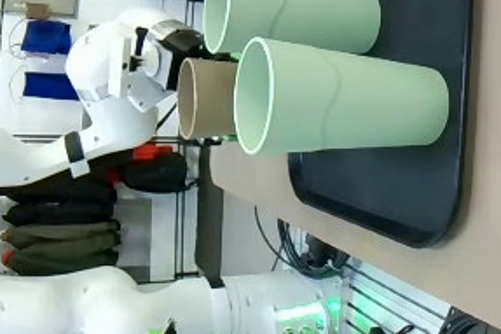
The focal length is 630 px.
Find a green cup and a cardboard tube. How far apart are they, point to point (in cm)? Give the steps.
Green cup: pixel (304, 97), depth ≈ 44.1 cm
Cardboard tube: pixel (206, 83), depth ≈ 62.0 cm
Gap across the image ≈ 11.4 cm
Depth gap = 62.0 - 44.1 = 17.9 cm
Straight-line distance = sqrt(gap across the image^2 + depth gap^2) = sqrt(11.4^2 + 17.9^2) = 21.2 cm
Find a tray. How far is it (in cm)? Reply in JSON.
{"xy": [400, 193], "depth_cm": 57.5}
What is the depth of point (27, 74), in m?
3.73
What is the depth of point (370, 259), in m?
0.62
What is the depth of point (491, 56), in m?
0.47
